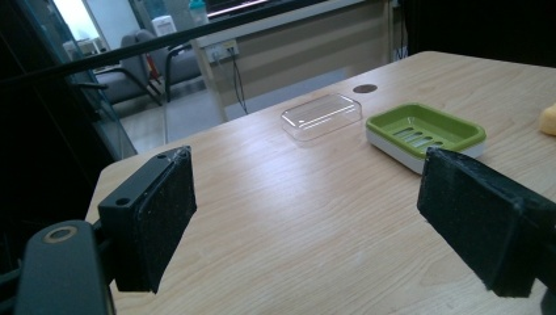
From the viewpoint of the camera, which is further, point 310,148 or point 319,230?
point 310,148

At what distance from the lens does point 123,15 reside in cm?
278.4

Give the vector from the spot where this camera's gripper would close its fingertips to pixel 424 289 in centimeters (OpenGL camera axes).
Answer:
(11.0, -10.6, -12.1)

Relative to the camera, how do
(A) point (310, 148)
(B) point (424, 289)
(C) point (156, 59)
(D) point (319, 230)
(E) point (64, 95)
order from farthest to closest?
(C) point (156, 59) > (E) point (64, 95) > (A) point (310, 148) > (D) point (319, 230) > (B) point (424, 289)

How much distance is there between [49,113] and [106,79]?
5.322 feet

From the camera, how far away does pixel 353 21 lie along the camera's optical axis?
140.9 centimetres

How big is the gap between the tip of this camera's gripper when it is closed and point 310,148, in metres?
0.342

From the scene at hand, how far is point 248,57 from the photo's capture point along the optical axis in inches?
52.94

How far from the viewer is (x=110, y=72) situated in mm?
2496

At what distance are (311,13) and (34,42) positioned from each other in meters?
1.093

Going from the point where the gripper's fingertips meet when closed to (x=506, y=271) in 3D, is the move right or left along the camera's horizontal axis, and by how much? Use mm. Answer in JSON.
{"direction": "right", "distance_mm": 45}

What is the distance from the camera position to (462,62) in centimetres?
60.9

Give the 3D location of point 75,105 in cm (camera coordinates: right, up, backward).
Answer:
(-78.4, 20.1, -109.1)

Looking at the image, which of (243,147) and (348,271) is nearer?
(348,271)

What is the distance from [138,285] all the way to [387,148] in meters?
0.351

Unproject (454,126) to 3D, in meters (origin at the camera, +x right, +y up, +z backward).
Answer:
(0.223, 0.039, -0.357)

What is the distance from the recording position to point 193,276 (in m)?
0.297

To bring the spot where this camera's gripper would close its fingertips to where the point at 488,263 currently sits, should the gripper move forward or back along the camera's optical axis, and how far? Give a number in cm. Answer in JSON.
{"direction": "back", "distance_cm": 3.9}

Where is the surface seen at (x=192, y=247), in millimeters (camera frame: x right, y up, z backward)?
(-100, -105, -331)

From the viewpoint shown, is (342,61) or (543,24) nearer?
(543,24)

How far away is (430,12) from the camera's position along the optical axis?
1.175 m

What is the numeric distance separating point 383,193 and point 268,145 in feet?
0.730

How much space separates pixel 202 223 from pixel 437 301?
0.263 metres

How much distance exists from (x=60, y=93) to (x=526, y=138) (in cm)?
134.9

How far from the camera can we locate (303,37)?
1.373 metres

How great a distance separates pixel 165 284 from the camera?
29.6cm

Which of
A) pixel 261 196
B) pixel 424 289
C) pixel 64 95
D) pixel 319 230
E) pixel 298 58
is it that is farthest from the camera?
pixel 298 58
